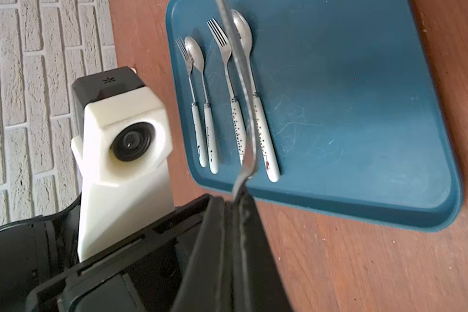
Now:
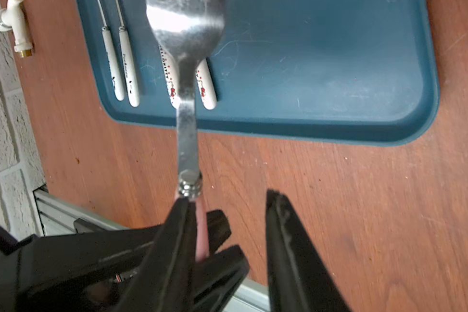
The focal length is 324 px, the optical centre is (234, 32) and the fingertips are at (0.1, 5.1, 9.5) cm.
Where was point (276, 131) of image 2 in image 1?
[331, 208]
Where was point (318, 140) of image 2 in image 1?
[367, 220]
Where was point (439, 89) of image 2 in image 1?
[462, 180]
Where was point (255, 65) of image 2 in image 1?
[309, 145]
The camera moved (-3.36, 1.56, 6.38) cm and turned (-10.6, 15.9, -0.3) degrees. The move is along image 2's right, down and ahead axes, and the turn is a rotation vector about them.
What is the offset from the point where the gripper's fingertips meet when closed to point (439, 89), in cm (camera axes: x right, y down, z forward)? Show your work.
Same point in image 1: (462, 180)
Lens distortion: small
With the camera's turn undone = (462, 180) rotated by (10.6, -15.9, 0.3) degrees = (338, 99)
Disparity in x = 338 − 439 = -101 px
Pixels from centre = 338 − 234 = 104 px
Depth = (focal length × move right − pixels from centre × move ahead) ÷ disparity = (324 × (-3.36) − 104 × 6.38) ÷ (-101) = (-1088.64 − 663.52) ÷ (-101) = -1752.16 ÷ (-101) = 17.3 cm
Right of the camera ≈ 11.0 cm
Down from the camera ≈ 2.9 cm
From the fingertips = (right, down, depth) − fingertips = (11.0, 2.9, 17.3) − (0.1, 5.1, 9.5) = (10.9, -2.2, 7.8) cm
Would closing now pinch that exact spot? no
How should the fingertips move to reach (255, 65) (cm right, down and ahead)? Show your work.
Same point in image 1: (309, 145)
Lens distortion: small
With the camera's turn undone = (309, 145) rotated by (10.6, -15.9, 0.3) degrees = (216, 79)
Disparity in x = 216 − 255 = -39 px
Pixels from centre = 216 − 234 = -18 px
Depth = (focal length × move right − pixels from centre × move ahead) ÷ disparity = (324 × (-3.36) − (-18) × 6.38) ÷ (-39) = (-1088.64 − (-114.84)) ÷ (-39) = -973.8 ÷ (-39) = 25.0 cm
Right of the camera = (x − centre x) × depth ÷ focal length = (255 − 234) × 25.0 ÷ 324 = 1.6 cm
Down from the camera = (y − centre y) × depth ÷ focal length = (65 − 32) × 25.0 ÷ 324 = 2.5 cm
From the fingertips = (right, down, depth) − fingertips = (1.6, 2.5, 25.0) − (0.1, 5.1, 9.5) = (1.5, -2.6, 15.5) cm
Would closing now pinch that exact spot? no
